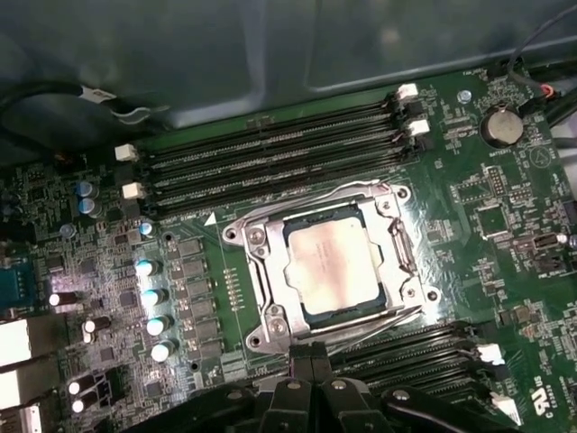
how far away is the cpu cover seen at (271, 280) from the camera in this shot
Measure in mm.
Around 179 millimetres
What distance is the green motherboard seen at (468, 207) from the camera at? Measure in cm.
Around 19 centimetres
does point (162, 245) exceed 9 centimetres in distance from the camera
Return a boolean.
True
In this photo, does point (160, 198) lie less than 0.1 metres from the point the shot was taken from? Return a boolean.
False
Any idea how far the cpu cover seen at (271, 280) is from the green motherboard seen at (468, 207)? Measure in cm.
Around 11 centimetres
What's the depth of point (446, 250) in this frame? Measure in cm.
Around 19 centimetres
